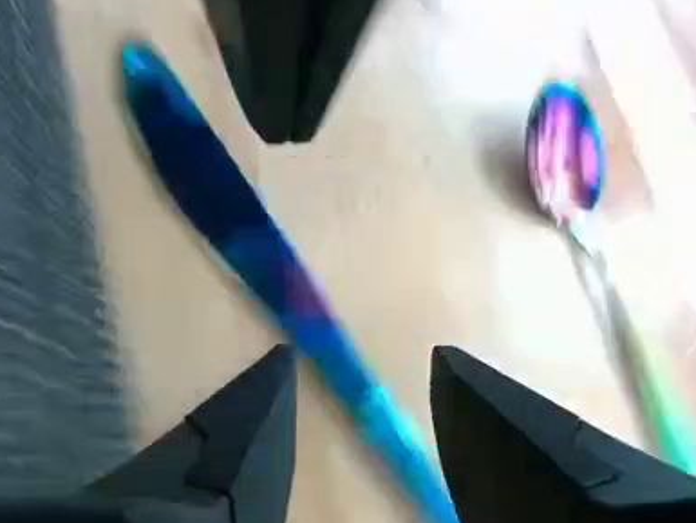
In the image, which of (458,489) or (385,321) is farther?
(385,321)

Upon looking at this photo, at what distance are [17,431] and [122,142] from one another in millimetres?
79

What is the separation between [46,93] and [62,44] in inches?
0.64

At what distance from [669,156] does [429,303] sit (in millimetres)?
116

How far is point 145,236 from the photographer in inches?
6.02

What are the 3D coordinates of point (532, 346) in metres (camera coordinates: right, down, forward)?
(0.055, 0.026, 0.178)

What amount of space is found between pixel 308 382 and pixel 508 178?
95 millimetres

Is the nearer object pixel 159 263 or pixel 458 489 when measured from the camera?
pixel 458 489

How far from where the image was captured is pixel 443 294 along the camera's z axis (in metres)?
0.174

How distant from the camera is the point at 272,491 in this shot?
0.079 metres

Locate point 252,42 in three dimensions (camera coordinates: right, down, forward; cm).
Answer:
(-1.7, -3.7, 10.1)

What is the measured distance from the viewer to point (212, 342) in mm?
150

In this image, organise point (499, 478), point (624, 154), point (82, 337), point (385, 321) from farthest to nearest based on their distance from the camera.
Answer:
point (624, 154) > point (385, 321) > point (82, 337) > point (499, 478)

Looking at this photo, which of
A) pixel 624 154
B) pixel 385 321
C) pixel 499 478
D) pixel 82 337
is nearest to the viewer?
pixel 499 478

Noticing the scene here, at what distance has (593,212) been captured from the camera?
7.88 inches

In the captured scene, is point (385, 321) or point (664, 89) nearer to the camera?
point (385, 321)

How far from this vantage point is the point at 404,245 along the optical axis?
0.175m

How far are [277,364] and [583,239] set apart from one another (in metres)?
0.137

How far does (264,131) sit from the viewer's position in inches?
4.58

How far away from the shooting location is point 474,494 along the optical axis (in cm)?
8.3

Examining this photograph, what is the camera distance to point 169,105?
166 millimetres

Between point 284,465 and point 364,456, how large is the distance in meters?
0.069

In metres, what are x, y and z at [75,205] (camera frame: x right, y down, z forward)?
(-0.071, -0.015, 0.149)
